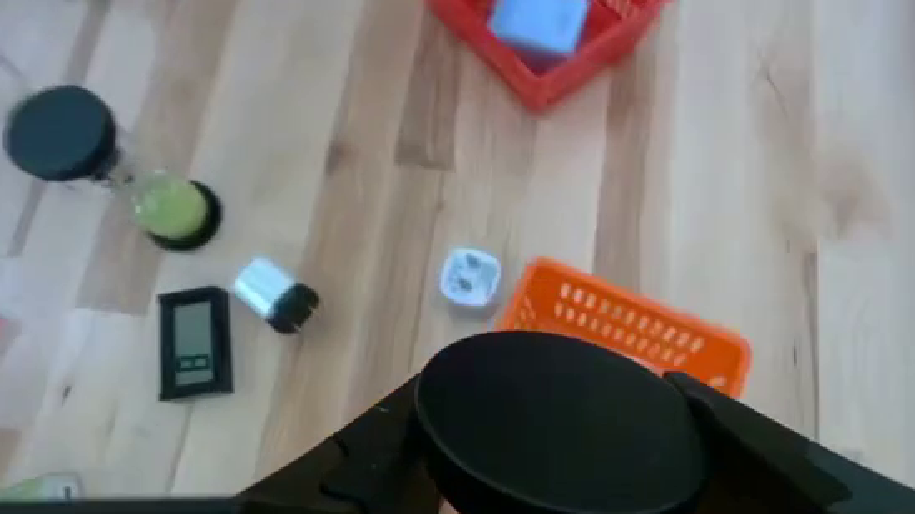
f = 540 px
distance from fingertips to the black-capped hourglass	2.9 cm.
